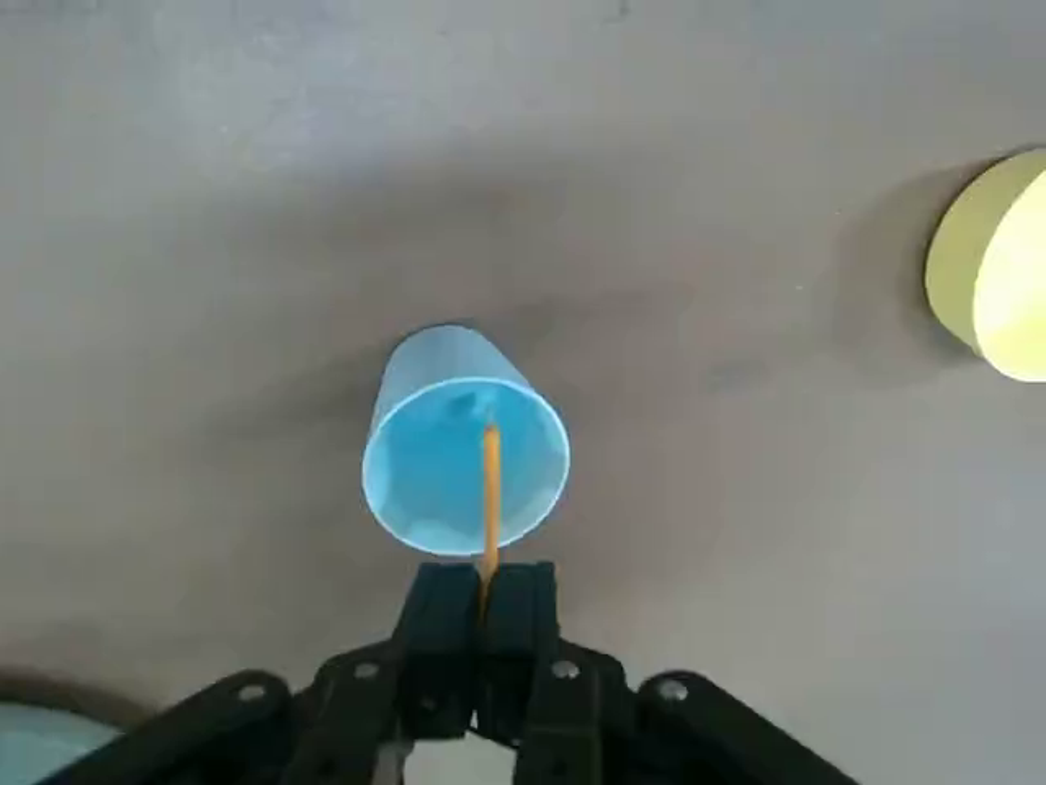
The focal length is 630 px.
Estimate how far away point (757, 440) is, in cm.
35.4
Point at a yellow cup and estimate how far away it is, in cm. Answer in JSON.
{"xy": [986, 265], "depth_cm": 28.5}
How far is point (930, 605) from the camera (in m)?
0.443
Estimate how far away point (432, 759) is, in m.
0.405
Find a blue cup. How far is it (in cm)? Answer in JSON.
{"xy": [463, 376], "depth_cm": 20.9}
